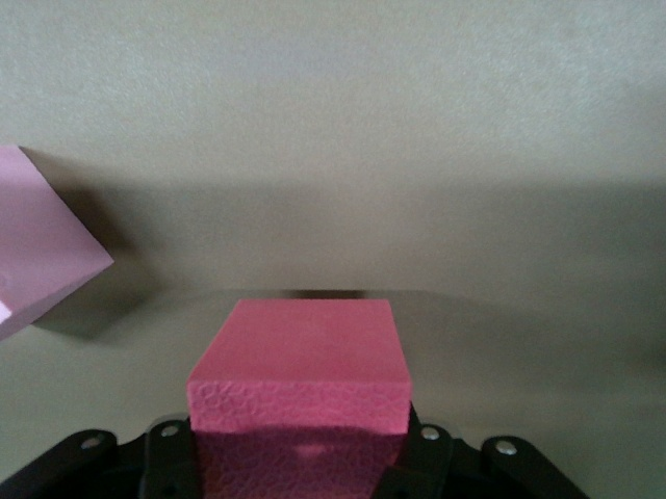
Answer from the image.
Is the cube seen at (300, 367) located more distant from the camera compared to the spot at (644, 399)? Nope
